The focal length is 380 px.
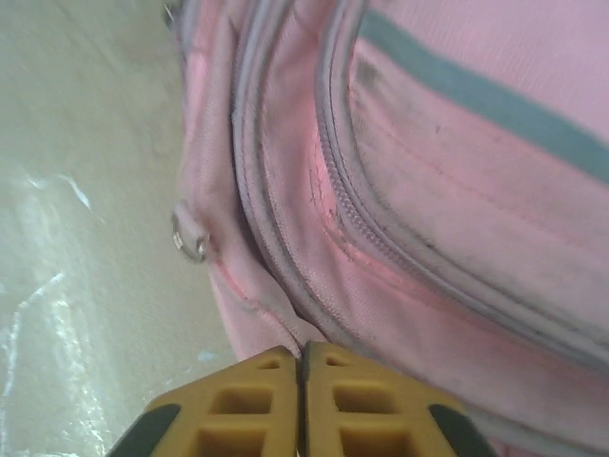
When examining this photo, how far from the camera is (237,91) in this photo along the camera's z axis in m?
0.120

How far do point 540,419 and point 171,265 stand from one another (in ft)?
0.536

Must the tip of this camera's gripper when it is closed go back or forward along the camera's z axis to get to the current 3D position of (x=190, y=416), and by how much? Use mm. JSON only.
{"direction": "back", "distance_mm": 34}

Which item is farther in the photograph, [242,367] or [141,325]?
[141,325]

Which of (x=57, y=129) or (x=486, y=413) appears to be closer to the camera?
(x=486, y=413)

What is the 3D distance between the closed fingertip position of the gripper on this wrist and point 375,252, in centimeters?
5.6

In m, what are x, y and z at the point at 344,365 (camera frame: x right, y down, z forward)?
(0.009, 0.029, 0.079)

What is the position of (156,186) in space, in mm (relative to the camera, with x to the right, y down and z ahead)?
(-72, -20, 184)

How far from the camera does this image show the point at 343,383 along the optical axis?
0.072m

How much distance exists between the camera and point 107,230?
0.582 feet

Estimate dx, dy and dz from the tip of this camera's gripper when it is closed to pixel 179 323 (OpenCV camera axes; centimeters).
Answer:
(-5.8, 1.1, 8.1)

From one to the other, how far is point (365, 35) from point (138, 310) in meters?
0.158

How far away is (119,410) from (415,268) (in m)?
0.143

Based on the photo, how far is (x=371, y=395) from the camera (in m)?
0.072

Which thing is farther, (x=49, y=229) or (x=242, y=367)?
(x=49, y=229)

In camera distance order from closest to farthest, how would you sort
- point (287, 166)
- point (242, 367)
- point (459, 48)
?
point (242, 367)
point (287, 166)
point (459, 48)

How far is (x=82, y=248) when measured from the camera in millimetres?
175

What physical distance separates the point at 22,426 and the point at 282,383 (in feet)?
0.512

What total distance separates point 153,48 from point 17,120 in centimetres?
7.5

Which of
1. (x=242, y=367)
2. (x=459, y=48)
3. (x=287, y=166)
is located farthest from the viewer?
(x=459, y=48)

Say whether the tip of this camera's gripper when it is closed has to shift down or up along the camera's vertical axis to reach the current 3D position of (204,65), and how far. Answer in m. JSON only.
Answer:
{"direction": "up", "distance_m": 0.085}

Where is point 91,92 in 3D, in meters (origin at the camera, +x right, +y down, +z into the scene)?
(-0.106, -0.067, 0.187)

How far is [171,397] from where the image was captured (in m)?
0.066

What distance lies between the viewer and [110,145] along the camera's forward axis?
18.4cm

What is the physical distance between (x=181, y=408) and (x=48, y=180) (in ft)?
0.531

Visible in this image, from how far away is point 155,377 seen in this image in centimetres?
17.0

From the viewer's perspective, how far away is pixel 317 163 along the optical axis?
5.52 inches
